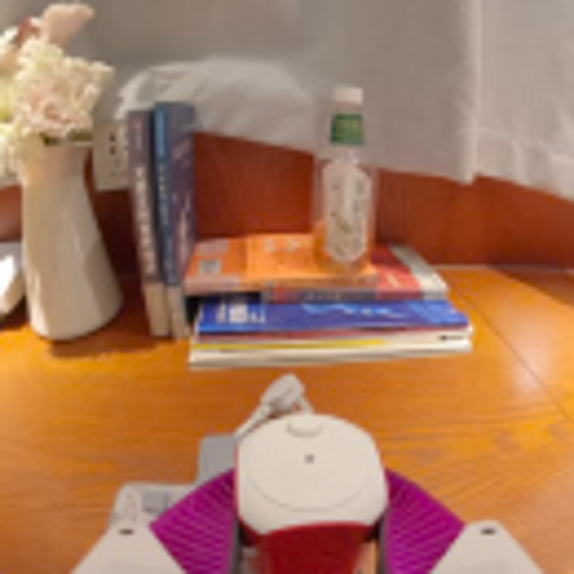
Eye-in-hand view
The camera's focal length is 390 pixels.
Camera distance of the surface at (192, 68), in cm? 43.8
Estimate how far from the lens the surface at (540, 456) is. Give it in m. 0.239
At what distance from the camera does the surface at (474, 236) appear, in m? 0.565
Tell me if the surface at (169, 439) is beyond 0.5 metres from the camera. No.
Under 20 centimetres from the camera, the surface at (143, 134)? No.
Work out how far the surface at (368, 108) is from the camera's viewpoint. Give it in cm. 42.2
